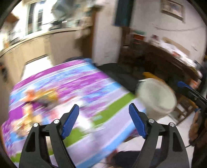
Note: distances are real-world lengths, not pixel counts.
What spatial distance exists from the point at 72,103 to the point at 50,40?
3.631ft

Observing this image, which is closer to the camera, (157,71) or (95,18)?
(95,18)

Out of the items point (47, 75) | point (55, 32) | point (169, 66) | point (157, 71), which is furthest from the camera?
point (157, 71)

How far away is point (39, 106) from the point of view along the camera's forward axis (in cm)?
23.4

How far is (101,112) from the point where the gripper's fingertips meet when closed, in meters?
0.155

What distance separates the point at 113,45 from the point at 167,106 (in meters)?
1.366

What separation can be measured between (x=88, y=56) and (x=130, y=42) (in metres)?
1.102

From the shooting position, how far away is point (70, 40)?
1.029 metres

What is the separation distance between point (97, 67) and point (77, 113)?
3.965 ft

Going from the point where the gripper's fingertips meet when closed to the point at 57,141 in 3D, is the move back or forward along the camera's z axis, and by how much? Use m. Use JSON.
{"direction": "back", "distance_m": 0.087}

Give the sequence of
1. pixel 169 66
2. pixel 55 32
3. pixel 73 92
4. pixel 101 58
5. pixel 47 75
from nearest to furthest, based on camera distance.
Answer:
pixel 73 92 < pixel 47 75 < pixel 169 66 < pixel 55 32 < pixel 101 58

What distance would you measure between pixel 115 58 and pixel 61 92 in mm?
1530

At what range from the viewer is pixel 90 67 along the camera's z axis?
50.6 cm

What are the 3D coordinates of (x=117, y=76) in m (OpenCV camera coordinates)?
(0.201, -0.138, 1.154)

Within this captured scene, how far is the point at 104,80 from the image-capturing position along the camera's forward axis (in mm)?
419

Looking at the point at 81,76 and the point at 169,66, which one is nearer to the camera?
the point at 81,76

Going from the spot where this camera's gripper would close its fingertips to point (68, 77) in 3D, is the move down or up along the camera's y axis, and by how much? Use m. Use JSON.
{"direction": "up", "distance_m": 0.079}

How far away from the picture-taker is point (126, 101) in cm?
32.7

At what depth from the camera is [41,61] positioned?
1.675 metres

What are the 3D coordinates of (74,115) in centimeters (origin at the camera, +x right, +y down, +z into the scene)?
(-3.9, 3.9, 9.4)

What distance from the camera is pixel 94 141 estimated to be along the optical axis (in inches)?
7.41

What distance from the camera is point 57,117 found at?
217 millimetres

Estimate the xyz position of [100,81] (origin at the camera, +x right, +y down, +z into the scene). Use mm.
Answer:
(-20, -19, 405)

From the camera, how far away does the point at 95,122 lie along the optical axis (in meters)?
0.238

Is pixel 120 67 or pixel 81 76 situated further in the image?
pixel 120 67

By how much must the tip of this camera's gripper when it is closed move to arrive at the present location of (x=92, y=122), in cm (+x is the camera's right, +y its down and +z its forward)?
(-3.8, 8.5, 10.8)

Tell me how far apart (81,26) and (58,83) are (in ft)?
3.165
